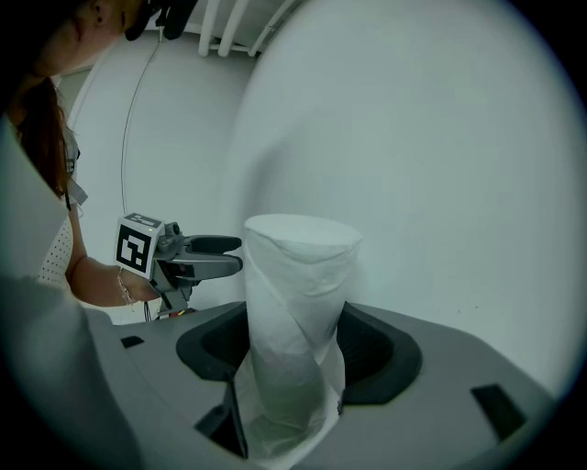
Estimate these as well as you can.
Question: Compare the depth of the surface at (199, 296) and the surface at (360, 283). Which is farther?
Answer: The surface at (199, 296)

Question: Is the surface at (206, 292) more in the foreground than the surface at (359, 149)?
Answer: Nope

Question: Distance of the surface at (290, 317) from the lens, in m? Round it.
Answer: Approximately 0.06 metres

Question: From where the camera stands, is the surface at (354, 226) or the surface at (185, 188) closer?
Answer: The surface at (354, 226)

